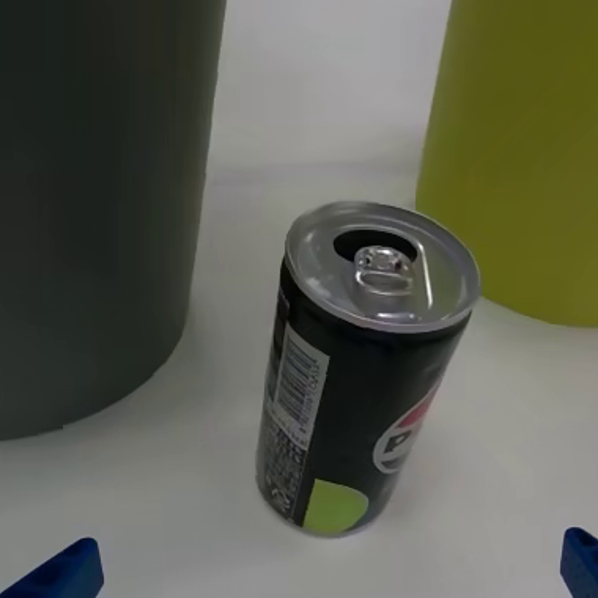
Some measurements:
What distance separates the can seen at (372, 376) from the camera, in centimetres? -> 15.6 cm from the camera.
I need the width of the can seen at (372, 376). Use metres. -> Just about 0.049 m.
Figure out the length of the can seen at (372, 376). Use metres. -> Around 0.111 m long.
